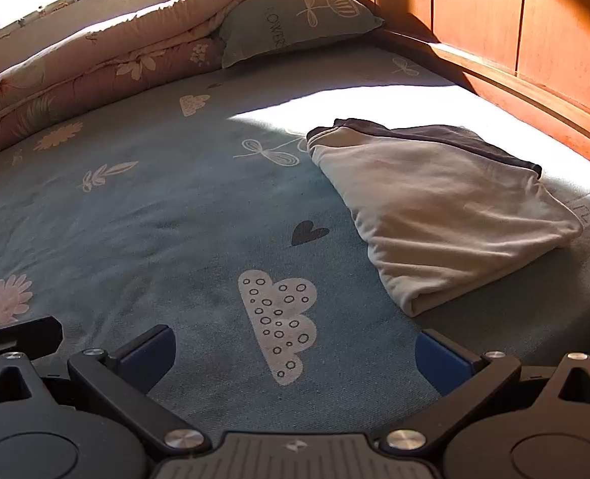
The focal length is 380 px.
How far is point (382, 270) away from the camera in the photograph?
1.067ft

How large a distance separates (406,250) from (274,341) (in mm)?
141

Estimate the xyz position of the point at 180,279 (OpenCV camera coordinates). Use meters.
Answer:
(-0.121, 0.042, 0.385)

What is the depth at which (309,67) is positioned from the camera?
2.750ft

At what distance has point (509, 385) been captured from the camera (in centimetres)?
7.4

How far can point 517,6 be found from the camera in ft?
1.528

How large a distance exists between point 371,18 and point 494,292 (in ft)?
2.823

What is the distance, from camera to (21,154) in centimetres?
79.3

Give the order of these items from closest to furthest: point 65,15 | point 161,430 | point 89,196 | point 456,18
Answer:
point 161,430
point 89,196
point 456,18
point 65,15

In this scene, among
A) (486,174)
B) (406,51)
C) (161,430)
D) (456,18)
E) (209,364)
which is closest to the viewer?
(161,430)

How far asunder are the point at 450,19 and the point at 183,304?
736 millimetres

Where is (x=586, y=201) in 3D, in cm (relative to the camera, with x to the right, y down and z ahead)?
(36.6, -4.9, 36.7)

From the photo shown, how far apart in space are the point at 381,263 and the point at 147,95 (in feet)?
2.770

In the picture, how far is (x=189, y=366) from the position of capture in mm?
305

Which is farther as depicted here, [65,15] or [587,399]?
[65,15]

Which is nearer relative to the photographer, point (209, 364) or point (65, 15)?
point (209, 364)

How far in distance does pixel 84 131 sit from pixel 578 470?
99.1cm

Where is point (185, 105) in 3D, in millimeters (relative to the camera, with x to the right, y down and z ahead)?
(-240, -294, 767)

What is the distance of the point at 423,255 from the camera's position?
31.9 cm

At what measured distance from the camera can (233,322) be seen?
1.098 feet

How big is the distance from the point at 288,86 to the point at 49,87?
28.22 inches

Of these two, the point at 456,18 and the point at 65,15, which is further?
the point at 65,15

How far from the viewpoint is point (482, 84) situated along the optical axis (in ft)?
2.022
